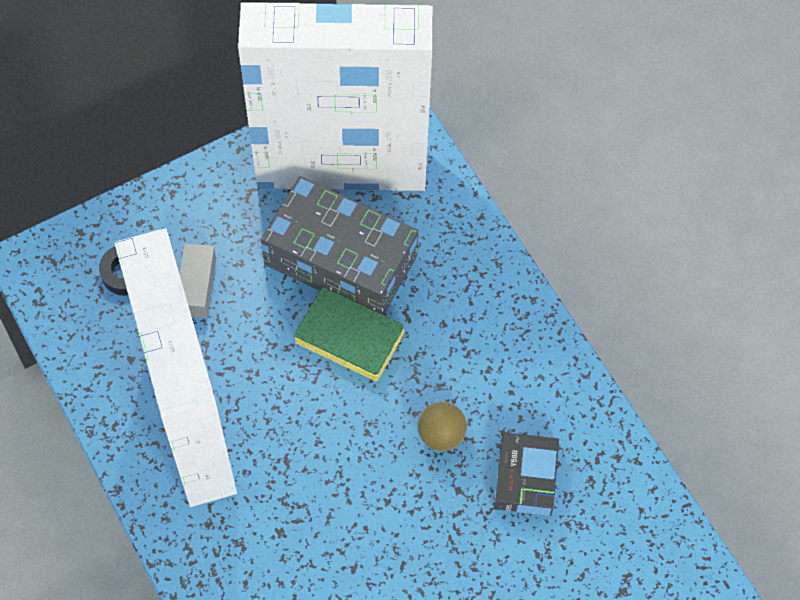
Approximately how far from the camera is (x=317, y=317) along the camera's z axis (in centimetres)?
197.6

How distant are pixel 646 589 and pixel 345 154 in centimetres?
61.6

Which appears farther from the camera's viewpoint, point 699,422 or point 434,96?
point 434,96

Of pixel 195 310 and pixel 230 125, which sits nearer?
pixel 195 310

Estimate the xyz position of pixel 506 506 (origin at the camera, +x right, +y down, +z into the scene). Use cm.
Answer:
(12.0, 23.3, 188.8)

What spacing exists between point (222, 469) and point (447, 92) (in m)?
1.33

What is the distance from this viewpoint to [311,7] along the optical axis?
1.82 meters

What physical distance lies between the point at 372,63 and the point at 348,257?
0.822 feet

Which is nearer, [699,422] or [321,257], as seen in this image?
[321,257]

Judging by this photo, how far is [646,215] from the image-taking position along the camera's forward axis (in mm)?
2898

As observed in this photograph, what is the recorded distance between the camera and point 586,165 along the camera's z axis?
2.94 metres

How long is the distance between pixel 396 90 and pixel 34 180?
0.67m

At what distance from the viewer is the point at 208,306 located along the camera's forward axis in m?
2.00

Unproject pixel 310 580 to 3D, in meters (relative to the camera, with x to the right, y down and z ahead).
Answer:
(-0.100, 0.312, 1.864)

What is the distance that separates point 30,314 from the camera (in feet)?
6.56

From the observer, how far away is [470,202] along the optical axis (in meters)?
2.07

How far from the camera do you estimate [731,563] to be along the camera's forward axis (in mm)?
1878
